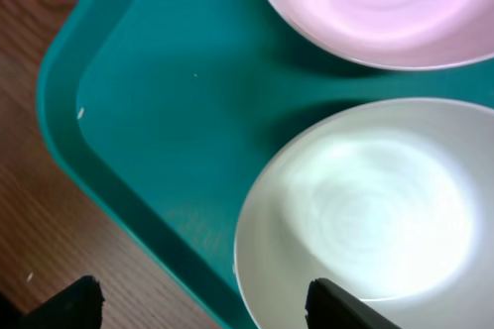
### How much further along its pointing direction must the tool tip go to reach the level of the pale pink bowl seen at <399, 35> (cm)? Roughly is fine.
Around 8 centimetres to go.

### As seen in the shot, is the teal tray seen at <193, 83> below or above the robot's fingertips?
In the shot, the teal tray seen at <193, 83> is above the robot's fingertips.

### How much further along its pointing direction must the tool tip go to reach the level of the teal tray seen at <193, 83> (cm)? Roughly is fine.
Around 10 centimetres to go.

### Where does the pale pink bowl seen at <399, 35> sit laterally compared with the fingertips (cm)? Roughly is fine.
Around 8 centimetres right.

